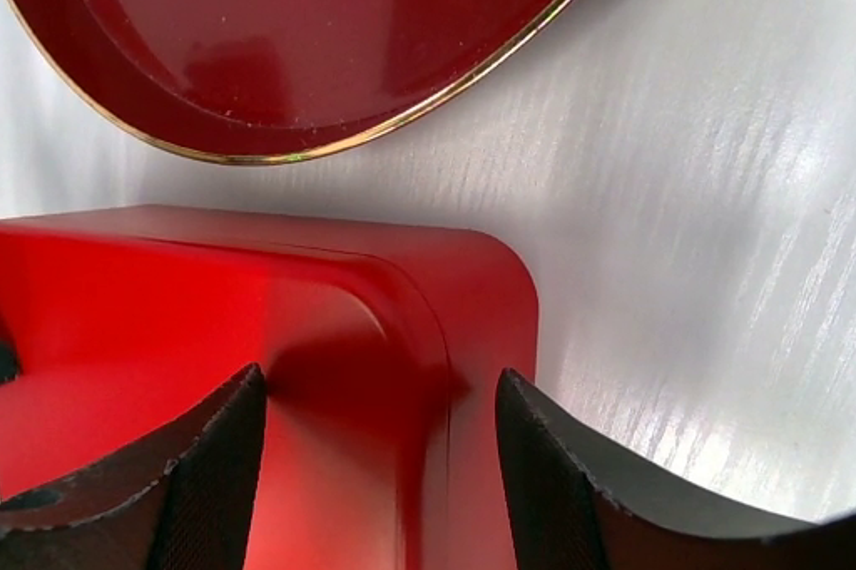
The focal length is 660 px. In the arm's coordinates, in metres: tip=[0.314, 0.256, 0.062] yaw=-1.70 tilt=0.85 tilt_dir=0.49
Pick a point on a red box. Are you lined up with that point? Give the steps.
Red box: pixel (382, 331)
Spot straight below the gripper: (381, 385)
Gap right in the picture ≈ 0.009 m
Gap up in the picture ≈ 0.016 m
Picture right, in the arm's axes = (cos(yaw), sin(yaw)) = (cos(-1.70), sin(-1.70)) = (-0.129, -0.992)
Picture up, in the arm's axes = (-sin(yaw), cos(yaw)) = (0.992, -0.129)
Move = gap right · picture right + gap up · picture up = 0.009 · (-0.129, -0.992) + 0.016 · (0.992, -0.129) = (0.015, -0.011) m
New position = tip + move = (0.314, 0.256) + (0.015, -0.011) = (0.329, 0.245) m
Length of the move = √(0.015² + (-0.011)²) = 0.019 m
Lined up (within 0.02 m)? 0.019 < 0.02, so yes
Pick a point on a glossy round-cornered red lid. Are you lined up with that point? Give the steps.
Glossy round-cornered red lid: pixel (236, 32)
Spot straight below the gripper: (381, 385)
Gap right in the picture ≈ -0.087 m
Gap up in the picture ≈ 0.092 m
Picture right, in the arm's axes = (cos(yaw), sin(yaw)) = (cos(-1.70), sin(-1.70)) = (-0.129, -0.992)
Picture up, in the arm's axes = (-sin(yaw), cos(yaw)) = (0.992, -0.129)
Move = gap right · picture right + gap up · picture up = -0.087 · (-0.129, -0.992) + 0.092 · (0.992, -0.129) = (0.102, 0.074) m
New position = tip + move = (0.314, 0.256) + (0.102, 0.074) = (0.416, 0.330) m
Length of the move = √(0.102² + 0.074²) = 0.126 m
Lined up (within 0.02 m)? 0.126 ≥ 0.02, so no
